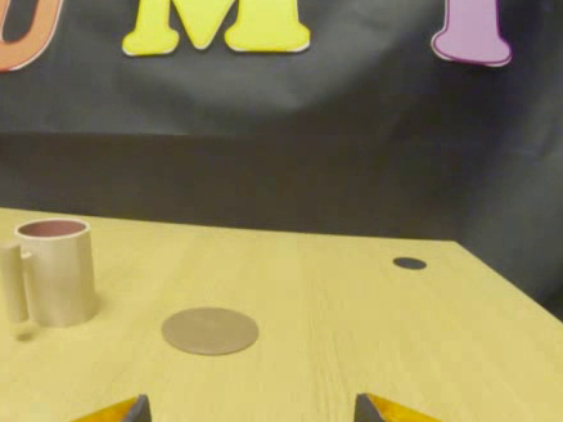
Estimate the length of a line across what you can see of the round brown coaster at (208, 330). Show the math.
True size ≈ 8.5 cm
Opposite edges: (162, 331), (259, 331)
Size in pixels = 259 - 162 = 97 px
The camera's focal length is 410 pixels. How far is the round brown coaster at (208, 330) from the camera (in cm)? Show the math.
Distance = focal length × true size / size in pixels = 410 × 8.5 / 97 = 35.9 cm
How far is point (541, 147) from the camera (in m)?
0.596
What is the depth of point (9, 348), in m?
0.281
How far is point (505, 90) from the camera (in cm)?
58.8
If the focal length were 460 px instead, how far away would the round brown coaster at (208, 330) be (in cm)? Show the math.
Distance = focal length × true size / size in pixels = 460 × 8.5 / 97 = 40.3 cm
